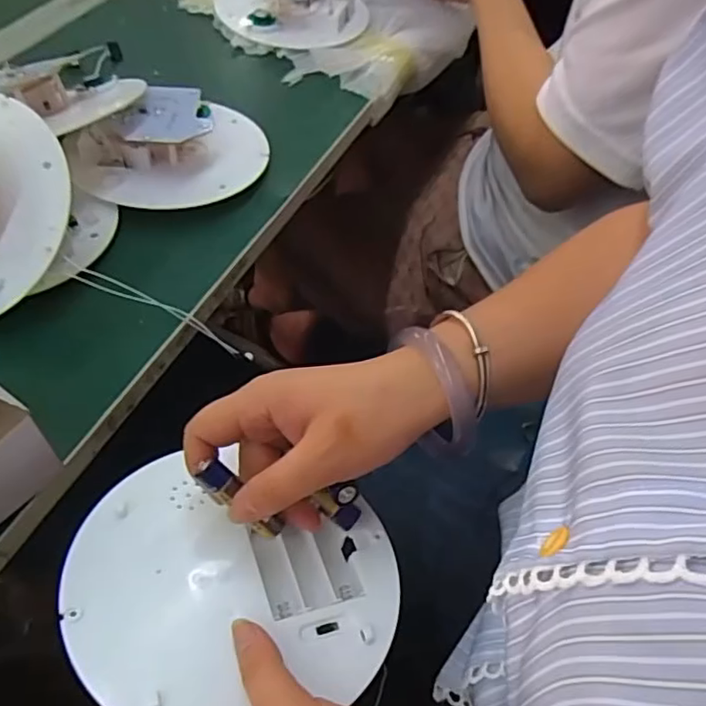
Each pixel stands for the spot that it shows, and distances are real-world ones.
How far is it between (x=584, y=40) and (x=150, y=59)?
0.365m

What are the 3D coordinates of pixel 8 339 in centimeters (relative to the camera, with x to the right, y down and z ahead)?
(-20.5, -0.6, 35.7)

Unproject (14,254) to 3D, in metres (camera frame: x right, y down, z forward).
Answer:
(-0.200, -0.056, 0.361)

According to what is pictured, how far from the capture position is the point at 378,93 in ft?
1.894

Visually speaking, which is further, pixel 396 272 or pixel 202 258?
pixel 396 272

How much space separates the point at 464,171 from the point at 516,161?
0.532ft

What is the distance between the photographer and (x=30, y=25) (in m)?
0.582

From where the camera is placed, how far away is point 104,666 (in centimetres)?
23.1

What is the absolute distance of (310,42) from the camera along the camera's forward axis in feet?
1.985

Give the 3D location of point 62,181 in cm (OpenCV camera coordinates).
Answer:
(-17.5, -10.0, 37.4)

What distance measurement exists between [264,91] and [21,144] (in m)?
0.249

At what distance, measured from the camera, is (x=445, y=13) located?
664 millimetres

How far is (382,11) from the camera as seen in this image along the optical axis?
653 millimetres

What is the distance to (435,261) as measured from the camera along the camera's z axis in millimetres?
717

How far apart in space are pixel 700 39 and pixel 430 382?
0.185 meters

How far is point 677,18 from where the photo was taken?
0.420 m

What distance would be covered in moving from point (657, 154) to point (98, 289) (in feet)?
1.025

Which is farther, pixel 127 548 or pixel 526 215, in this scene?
pixel 526 215

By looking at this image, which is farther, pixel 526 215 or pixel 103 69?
pixel 526 215

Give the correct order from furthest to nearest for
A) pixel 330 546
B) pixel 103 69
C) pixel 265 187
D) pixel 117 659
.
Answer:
pixel 103 69
pixel 265 187
pixel 330 546
pixel 117 659

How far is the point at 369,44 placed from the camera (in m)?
0.620

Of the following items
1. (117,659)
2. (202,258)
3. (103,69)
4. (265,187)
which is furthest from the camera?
(103,69)

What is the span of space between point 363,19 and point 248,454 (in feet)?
1.723
